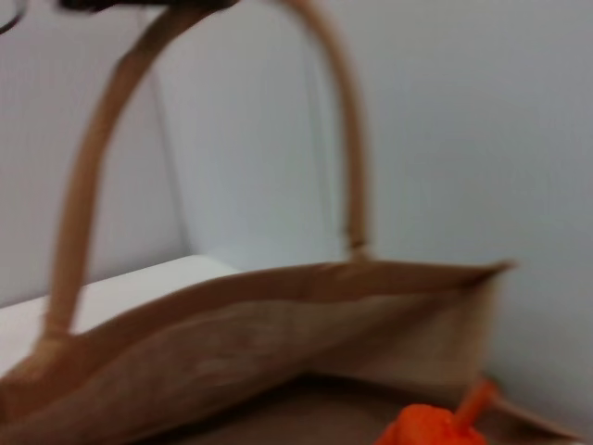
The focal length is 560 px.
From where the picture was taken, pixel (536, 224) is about 427 mm away.
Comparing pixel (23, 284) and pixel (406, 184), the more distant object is pixel (23, 284).
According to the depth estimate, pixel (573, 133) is 382 mm from the camera.
